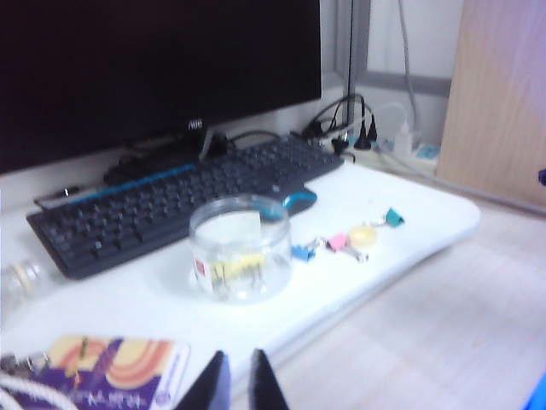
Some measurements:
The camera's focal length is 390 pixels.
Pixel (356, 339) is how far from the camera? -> about 396mm
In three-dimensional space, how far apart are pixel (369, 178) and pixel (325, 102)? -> about 371mm
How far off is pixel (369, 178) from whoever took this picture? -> about 613mm
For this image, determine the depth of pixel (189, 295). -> about 379mm
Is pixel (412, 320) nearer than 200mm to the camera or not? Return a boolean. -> false
